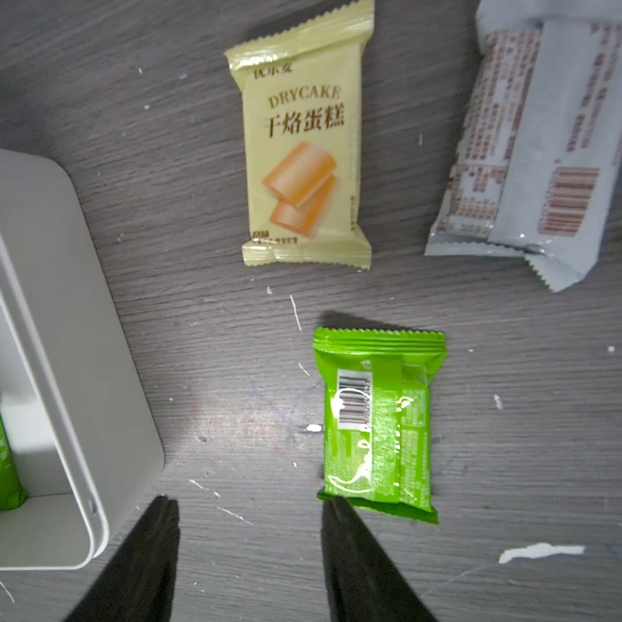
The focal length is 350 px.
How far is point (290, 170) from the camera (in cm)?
13.9
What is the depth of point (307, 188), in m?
0.139
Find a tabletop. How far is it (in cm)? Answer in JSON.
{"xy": [585, 430], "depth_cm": 14.4}
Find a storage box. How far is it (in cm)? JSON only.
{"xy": [34, 301], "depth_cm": 13.7}
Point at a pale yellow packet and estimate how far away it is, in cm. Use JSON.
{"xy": [305, 146], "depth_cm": 13.5}
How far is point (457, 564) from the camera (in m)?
0.174
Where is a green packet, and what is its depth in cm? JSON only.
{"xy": [377, 426], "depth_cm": 15.3}
